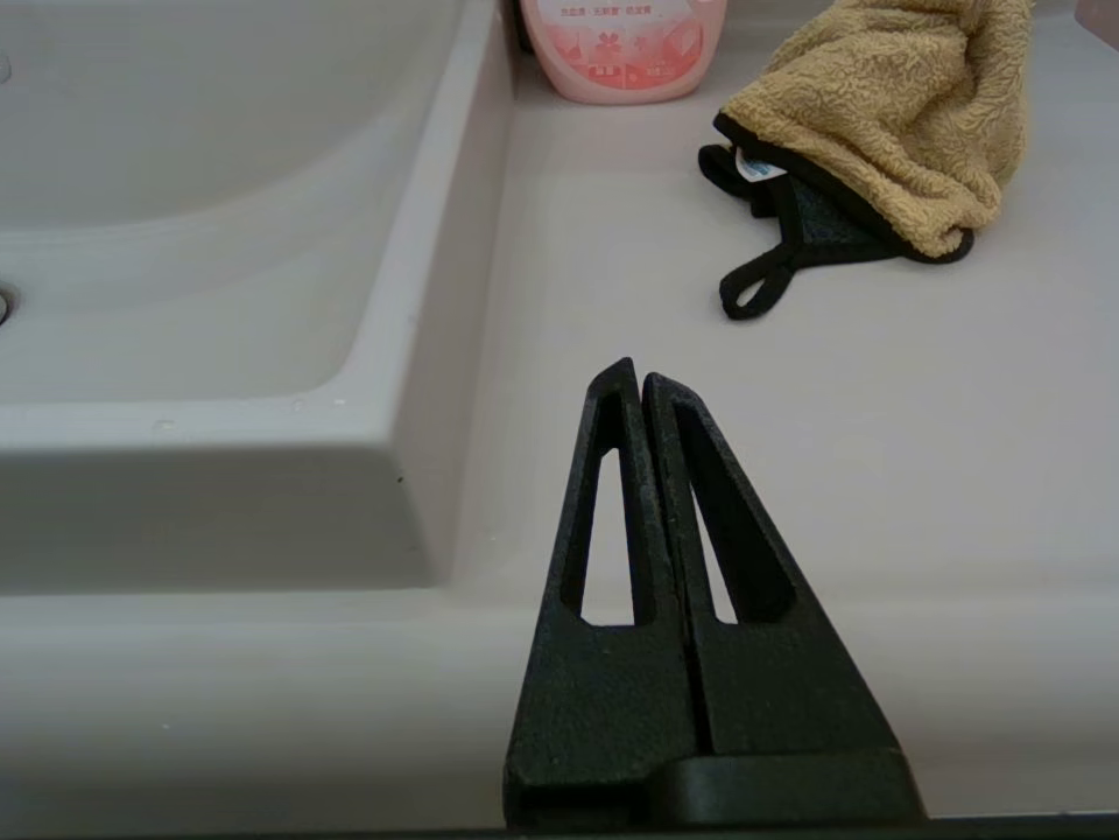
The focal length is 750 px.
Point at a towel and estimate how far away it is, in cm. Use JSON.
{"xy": [881, 106], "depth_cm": 29.5}
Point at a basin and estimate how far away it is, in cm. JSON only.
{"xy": [208, 167], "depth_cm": 40.8}
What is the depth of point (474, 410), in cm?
26.1
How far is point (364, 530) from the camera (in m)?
0.193
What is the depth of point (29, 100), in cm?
40.3
